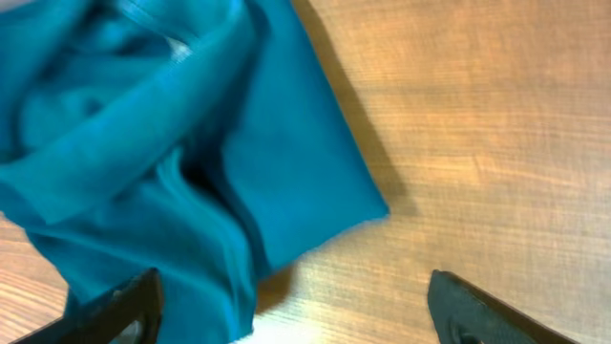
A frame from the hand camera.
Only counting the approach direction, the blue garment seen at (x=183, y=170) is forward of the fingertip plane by 11.8 cm.
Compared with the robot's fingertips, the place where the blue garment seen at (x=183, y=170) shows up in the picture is higher.
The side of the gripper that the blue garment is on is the left.
